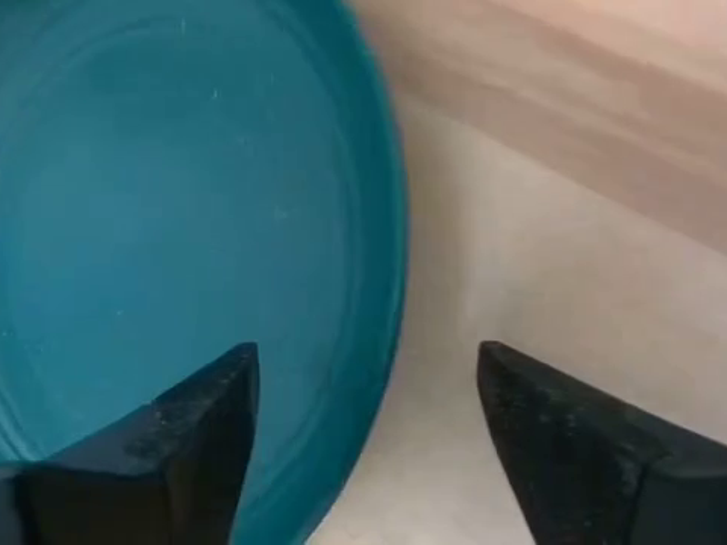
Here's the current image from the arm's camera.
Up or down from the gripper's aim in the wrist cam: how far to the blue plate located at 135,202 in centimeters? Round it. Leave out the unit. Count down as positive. -2
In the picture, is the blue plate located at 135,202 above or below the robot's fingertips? above
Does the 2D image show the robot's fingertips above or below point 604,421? above
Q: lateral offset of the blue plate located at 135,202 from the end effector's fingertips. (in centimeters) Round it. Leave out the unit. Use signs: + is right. -7
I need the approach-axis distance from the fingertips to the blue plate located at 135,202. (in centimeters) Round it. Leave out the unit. 6
